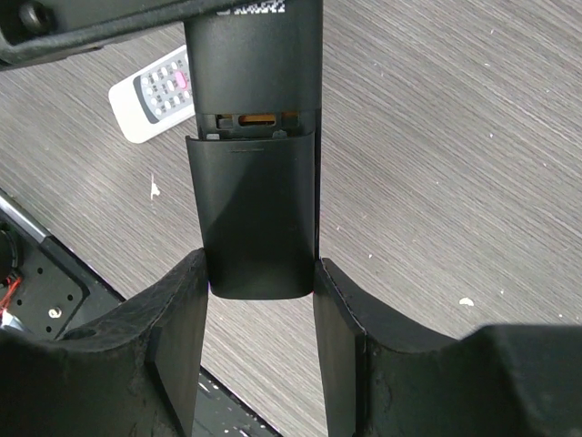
Prompt: Depth to the spot at (528, 150), please. Measure in cm.
Response: I'd estimate 30.7 centimeters.

Prompt: What's the distance from my viewpoint to the spot at (277, 373)? Measure in cm.
Response: It's 34.1 centimeters away.

Prompt: which of the spot at (181, 370) and the spot at (145, 198) does the camera see from farther away
Response: The spot at (145, 198) is the more distant one.

Prompt: Range to the spot at (184, 325)? Measure in cm.
Response: 10.0 centimeters.

Prompt: Give me the depth of the spot at (206, 124). Measure in cm.
Response: I'd estimate 12.1 centimeters.

Prompt: Work out how far the spot at (359, 322) is from the camera's viewpoint. Measure in cm.
Response: Maybe 8.4 centimeters.

